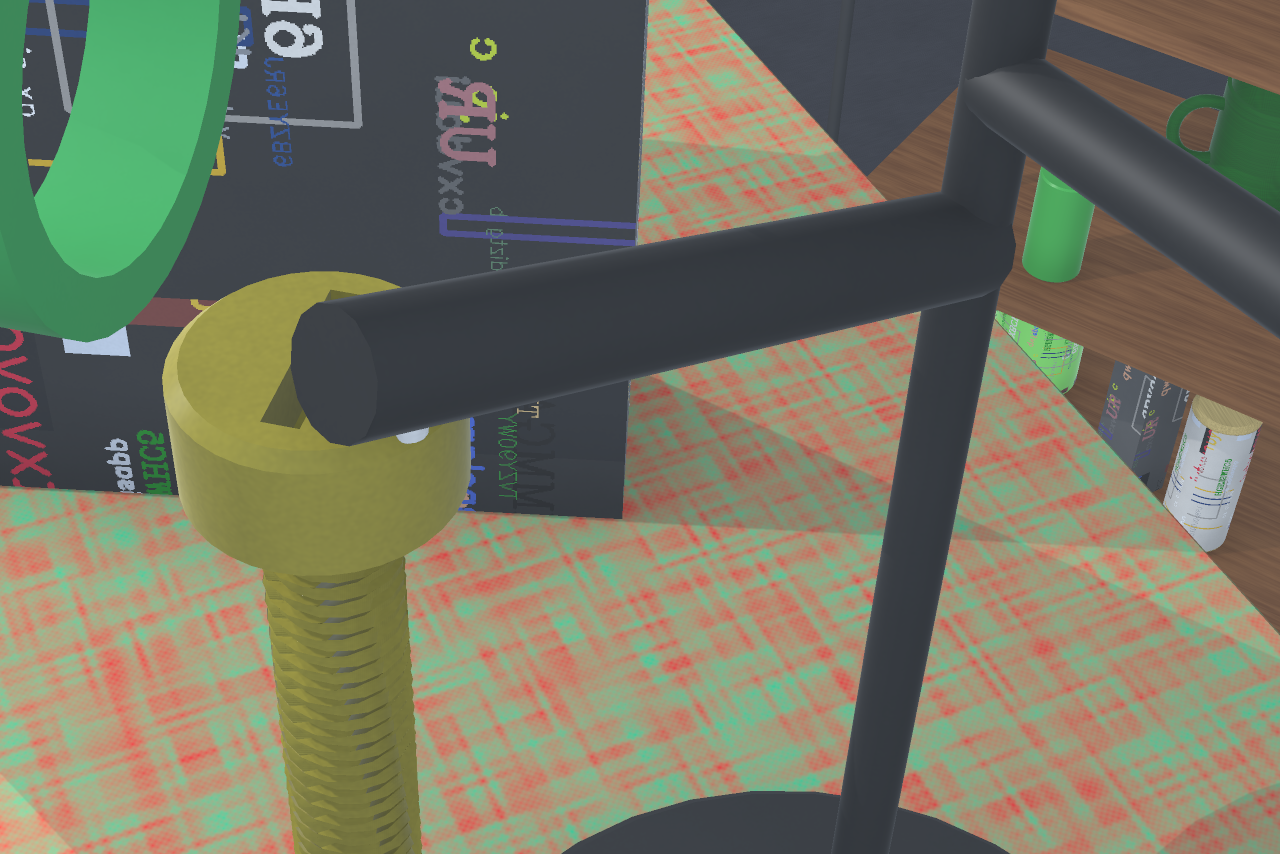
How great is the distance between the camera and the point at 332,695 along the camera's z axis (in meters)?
0.237

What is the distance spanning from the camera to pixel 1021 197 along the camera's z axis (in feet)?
5.212

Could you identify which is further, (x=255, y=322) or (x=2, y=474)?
(x=2, y=474)

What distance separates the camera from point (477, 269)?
476 mm

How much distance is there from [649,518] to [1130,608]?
11.9 cm

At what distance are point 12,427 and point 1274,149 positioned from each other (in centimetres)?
121.4

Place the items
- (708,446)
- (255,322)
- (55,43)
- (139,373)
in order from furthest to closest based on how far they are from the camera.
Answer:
(708,446) → (139,373) → (55,43) → (255,322)

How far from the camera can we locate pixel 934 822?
447 mm

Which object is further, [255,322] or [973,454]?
[973,454]

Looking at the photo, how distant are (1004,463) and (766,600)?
0.081m

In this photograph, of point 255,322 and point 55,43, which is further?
point 55,43

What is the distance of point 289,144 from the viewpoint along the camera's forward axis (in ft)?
1.491

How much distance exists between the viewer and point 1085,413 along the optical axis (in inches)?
70.02

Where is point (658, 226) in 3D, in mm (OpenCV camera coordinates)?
(5, -58, 617)

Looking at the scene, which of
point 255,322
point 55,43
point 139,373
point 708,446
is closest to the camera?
point 255,322

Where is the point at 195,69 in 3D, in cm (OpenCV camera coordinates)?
(-7.8, -6.3, 37.6)

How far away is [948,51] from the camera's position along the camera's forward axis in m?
2.200

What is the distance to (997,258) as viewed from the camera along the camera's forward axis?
252 mm

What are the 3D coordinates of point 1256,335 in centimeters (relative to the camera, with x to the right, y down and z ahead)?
(42.8, -6.4, 148.1)

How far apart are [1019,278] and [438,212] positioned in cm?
110.0

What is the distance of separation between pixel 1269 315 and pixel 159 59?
9.29 inches

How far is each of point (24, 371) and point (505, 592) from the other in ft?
0.409

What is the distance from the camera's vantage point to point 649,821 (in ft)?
1.459
